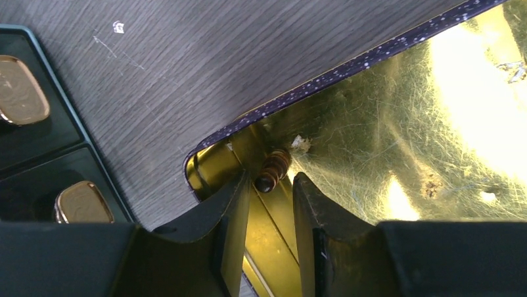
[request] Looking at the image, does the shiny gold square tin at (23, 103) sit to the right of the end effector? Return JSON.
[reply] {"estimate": false}
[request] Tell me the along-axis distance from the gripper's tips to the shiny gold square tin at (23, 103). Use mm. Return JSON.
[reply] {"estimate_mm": 37}
